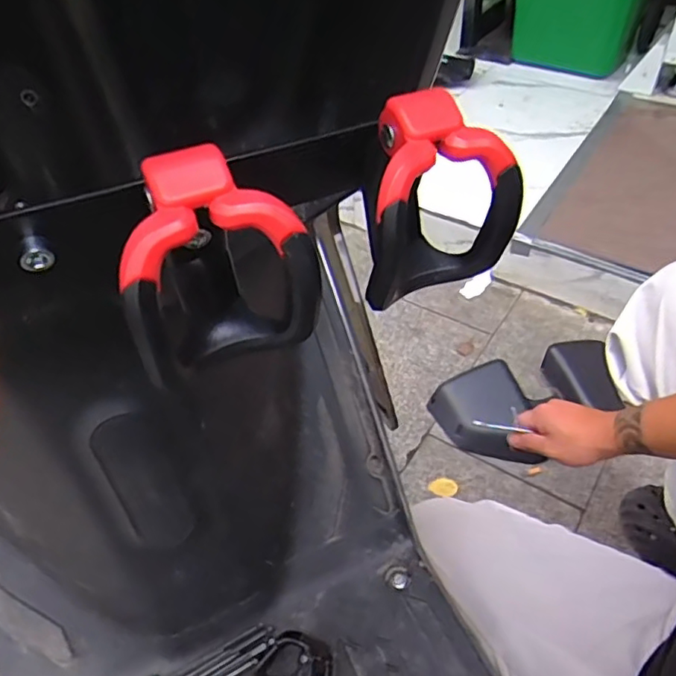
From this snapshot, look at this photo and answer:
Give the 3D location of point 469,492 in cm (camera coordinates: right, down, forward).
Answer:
(23.2, 27.3, 103.1)

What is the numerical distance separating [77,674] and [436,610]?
1.068 feet

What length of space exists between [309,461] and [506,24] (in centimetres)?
222.7

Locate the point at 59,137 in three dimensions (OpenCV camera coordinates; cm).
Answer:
(-9.5, -6.8, 20.4)

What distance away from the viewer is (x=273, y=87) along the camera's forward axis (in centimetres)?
30.2

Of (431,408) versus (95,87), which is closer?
(95,87)

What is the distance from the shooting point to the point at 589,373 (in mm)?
1134

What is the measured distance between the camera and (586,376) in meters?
1.14

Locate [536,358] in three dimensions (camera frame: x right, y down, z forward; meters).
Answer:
(0.422, 0.043, 1.237)

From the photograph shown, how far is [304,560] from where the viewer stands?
1.880 ft

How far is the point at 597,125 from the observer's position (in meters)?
1.74

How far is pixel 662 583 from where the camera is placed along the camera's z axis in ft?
1.91

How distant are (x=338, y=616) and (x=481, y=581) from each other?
15.4 centimetres

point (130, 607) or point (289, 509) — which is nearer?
point (130, 607)

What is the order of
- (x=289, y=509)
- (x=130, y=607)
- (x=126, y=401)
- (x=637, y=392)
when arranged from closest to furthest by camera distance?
(x=126, y=401)
(x=130, y=607)
(x=289, y=509)
(x=637, y=392)

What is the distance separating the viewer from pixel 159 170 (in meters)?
0.16

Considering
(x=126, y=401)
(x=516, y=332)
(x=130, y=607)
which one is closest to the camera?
(x=126, y=401)

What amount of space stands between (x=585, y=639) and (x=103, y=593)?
43.5 centimetres

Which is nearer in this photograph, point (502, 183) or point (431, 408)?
point (502, 183)

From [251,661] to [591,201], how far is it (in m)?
1.26

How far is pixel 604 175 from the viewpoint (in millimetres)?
1512

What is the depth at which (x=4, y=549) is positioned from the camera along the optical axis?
50.1 centimetres

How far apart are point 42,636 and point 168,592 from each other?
0.400ft
